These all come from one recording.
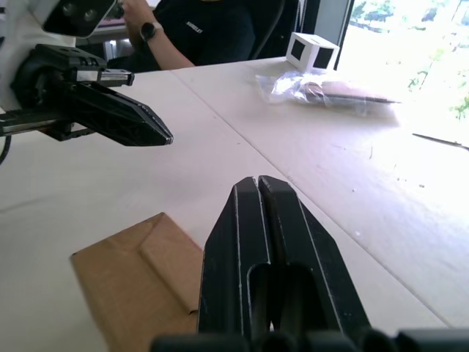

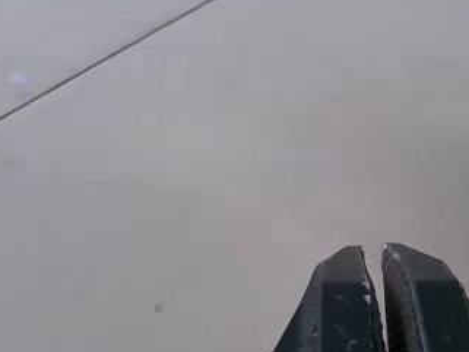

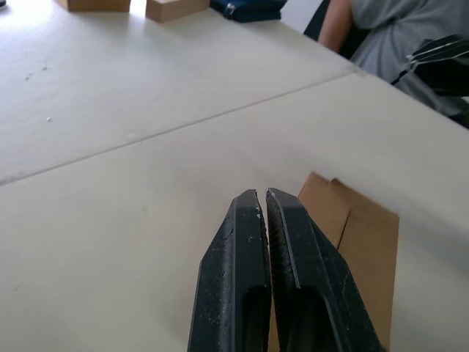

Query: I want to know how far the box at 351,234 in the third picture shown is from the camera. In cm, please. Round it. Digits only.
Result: 15
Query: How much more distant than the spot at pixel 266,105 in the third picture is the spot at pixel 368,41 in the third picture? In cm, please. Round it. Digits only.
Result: 49
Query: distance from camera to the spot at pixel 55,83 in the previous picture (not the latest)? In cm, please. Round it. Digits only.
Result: 19
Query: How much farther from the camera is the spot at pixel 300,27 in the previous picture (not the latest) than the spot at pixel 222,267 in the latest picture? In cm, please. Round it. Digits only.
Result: 19
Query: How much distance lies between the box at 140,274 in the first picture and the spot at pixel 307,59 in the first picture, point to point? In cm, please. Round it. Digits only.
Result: 63
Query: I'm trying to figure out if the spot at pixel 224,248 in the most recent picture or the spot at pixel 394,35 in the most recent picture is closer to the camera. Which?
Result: spot at pixel 224,248 in the most recent picture
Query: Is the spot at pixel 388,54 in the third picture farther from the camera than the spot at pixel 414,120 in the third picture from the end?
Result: yes
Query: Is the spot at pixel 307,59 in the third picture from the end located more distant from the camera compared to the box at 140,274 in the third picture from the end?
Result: yes
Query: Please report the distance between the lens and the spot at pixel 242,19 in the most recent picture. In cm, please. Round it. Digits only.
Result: 60
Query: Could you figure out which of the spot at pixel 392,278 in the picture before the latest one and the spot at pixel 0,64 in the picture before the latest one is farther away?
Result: spot at pixel 0,64 in the picture before the latest one
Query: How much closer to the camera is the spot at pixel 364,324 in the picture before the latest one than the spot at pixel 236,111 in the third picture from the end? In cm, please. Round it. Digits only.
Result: 44
